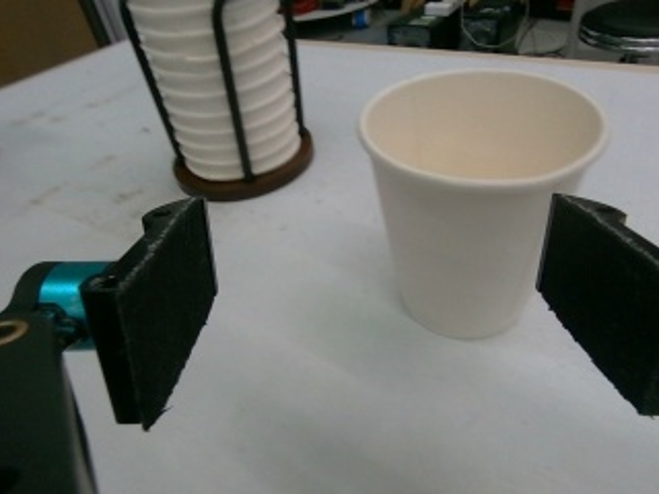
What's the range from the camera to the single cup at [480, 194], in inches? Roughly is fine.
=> 5 in
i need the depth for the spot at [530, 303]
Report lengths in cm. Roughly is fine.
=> 21 cm
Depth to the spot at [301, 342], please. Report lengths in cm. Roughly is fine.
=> 21 cm
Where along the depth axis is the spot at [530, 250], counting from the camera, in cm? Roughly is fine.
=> 16 cm
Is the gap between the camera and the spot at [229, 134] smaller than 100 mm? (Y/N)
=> N
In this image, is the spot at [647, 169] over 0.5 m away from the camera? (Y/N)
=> N
